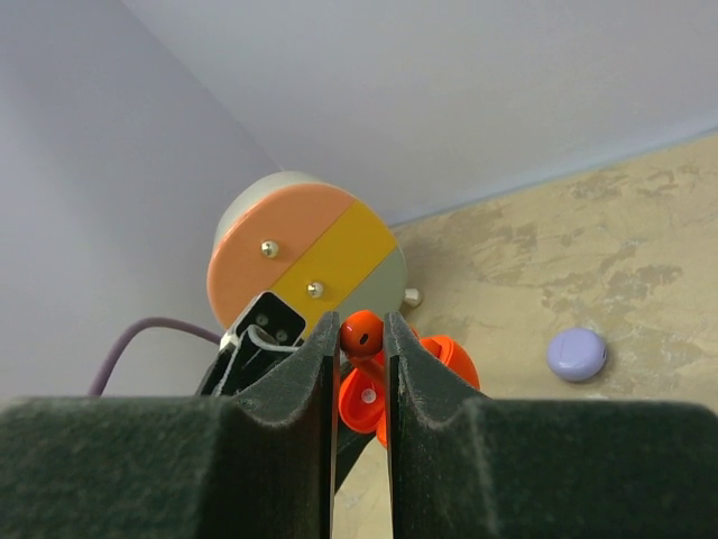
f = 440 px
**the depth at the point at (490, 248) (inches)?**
Roughly 23.0 in

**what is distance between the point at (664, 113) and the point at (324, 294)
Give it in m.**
Roughly 0.439 m

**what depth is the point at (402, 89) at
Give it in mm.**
Roughly 614 mm

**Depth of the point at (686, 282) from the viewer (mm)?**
Roughly 369 mm

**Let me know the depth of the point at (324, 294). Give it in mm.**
Roughly 538 mm

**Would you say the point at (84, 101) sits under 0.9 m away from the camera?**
Yes

